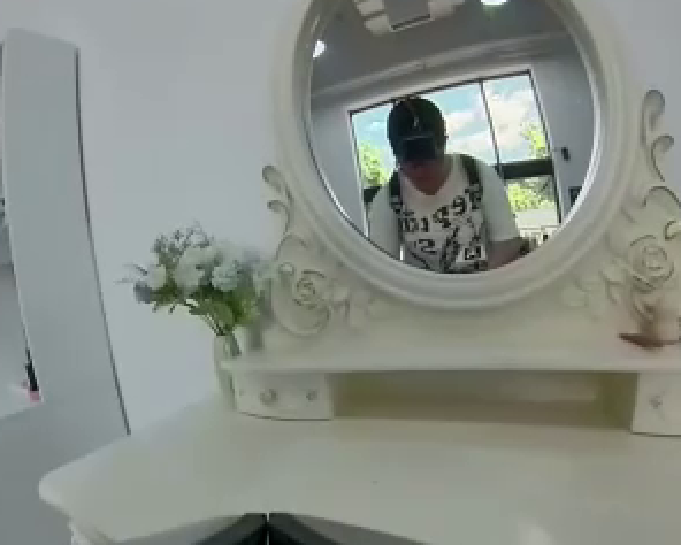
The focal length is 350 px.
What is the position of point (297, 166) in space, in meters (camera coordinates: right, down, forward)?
(-0.065, -0.174, 0.567)

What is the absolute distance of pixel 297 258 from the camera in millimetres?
584

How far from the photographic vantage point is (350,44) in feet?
1.85

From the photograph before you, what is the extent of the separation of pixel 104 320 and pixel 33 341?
227mm

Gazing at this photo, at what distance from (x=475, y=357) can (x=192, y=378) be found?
626 millimetres

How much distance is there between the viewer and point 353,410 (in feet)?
1.62

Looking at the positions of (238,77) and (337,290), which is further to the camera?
(238,77)

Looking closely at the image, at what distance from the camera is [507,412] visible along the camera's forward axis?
0.44m

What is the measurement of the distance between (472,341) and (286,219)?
0.35 metres

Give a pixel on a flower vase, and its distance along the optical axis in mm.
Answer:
(194,281), 524 mm

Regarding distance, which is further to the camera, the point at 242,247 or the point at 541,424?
the point at 242,247

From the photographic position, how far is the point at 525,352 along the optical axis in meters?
0.42

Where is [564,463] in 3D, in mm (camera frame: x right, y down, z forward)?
(242, 183, 308)

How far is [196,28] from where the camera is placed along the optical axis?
26.40 inches

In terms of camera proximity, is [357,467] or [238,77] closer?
[357,467]

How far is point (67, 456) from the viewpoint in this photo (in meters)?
0.68

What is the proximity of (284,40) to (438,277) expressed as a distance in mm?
471

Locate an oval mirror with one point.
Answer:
(456,125)

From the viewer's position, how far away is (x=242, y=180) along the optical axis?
64.1cm
